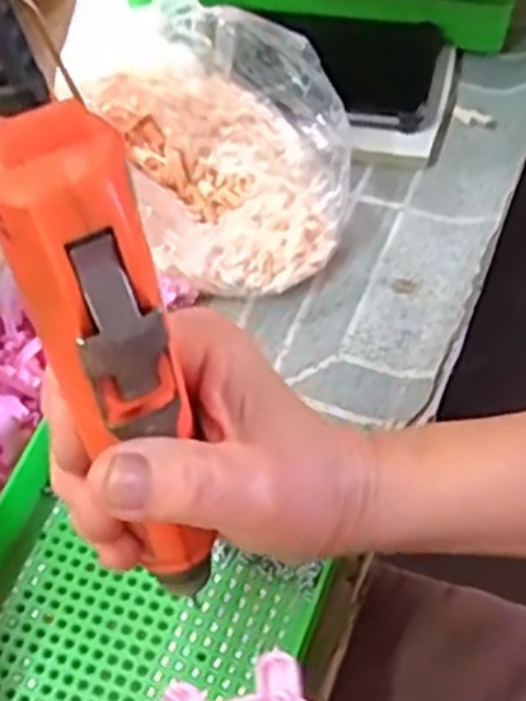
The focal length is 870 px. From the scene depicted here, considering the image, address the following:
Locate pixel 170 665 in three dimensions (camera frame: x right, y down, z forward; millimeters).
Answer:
(-39, 133, 352)

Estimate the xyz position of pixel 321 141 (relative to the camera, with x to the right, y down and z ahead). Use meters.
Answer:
(0.031, -0.108, 0.491)

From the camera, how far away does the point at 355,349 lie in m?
0.453

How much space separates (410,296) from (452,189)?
8.1 centimetres

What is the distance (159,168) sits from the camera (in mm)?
502

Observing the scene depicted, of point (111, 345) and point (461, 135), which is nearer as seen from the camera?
point (111, 345)

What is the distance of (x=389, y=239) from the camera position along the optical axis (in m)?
0.492

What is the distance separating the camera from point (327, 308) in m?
0.470

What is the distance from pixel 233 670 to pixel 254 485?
0.145m

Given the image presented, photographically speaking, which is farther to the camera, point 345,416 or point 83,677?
point 345,416

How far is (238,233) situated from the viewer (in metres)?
0.462

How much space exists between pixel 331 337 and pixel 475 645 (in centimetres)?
17.0

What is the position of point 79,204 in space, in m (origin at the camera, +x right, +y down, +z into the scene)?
(-0.038, -0.029, 0.187)

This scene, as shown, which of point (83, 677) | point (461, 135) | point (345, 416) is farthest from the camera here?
point (461, 135)

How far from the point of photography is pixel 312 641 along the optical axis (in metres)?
0.365

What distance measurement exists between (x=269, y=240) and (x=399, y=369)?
0.095m

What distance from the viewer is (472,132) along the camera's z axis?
1.754ft

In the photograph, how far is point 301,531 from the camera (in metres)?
0.267

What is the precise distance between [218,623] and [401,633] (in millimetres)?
96

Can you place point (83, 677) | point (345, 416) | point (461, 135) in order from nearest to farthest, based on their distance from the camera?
point (83, 677)
point (345, 416)
point (461, 135)

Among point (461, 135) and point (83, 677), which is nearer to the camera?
point (83, 677)

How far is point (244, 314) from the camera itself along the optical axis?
46.0 centimetres

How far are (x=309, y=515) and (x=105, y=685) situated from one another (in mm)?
145
